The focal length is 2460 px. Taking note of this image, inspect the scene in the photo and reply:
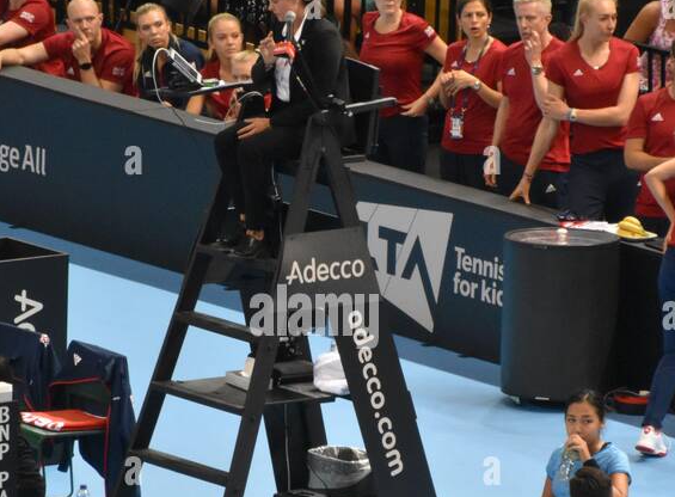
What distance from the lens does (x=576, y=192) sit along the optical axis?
594 inches

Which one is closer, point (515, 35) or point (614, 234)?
point (614, 234)

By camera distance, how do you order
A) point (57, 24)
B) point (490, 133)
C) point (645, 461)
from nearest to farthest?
point (645, 461), point (490, 133), point (57, 24)

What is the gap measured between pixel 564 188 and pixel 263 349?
15.2 feet

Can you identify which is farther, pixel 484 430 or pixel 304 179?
pixel 484 430

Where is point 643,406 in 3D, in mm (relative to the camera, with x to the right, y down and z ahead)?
(1790, 926, 14356)

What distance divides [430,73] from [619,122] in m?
3.47

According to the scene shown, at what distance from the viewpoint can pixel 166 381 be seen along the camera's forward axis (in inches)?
453

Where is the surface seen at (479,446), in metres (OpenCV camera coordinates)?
(0.79, 1.10, 13.69)

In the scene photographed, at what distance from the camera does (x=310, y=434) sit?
11961 mm

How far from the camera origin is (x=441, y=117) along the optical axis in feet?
60.7

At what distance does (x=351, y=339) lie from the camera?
11.3 meters

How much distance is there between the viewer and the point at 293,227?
10970mm

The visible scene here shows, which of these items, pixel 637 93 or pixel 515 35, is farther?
pixel 515 35

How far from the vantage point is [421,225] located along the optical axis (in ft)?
51.5

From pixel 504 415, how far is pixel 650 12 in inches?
138

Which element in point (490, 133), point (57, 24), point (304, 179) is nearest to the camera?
point (304, 179)

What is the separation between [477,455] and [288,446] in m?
1.90

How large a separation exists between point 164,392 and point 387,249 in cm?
467

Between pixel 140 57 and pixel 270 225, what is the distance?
5952 mm

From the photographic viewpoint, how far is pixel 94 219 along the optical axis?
707 inches

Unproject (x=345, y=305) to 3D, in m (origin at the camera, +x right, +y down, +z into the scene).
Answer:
(0.04, 0.26, 11.21)

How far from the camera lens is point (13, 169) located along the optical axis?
1841 cm
